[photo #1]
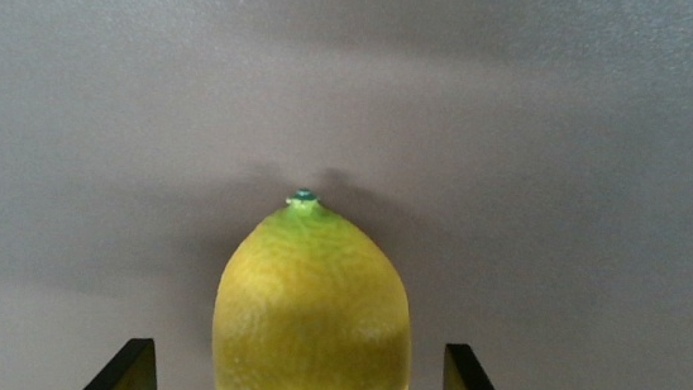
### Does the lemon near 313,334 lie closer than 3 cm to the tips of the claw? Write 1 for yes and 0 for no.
0

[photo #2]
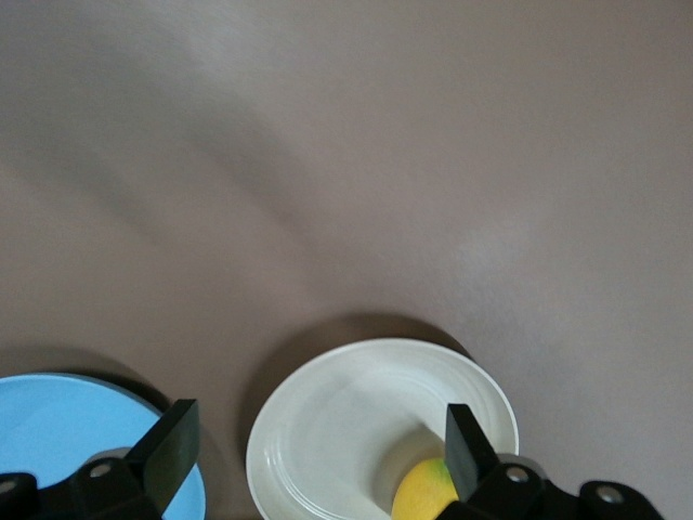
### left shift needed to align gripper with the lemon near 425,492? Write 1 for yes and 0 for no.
0

